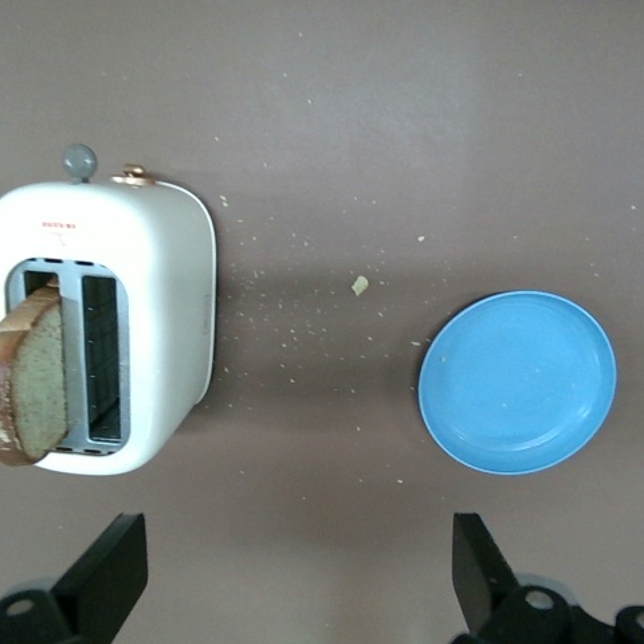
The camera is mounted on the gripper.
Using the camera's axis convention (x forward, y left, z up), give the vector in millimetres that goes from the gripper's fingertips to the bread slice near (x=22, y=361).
(161, 186, 41)
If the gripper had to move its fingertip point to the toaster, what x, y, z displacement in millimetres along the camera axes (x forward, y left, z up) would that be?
(191, 133, 119)
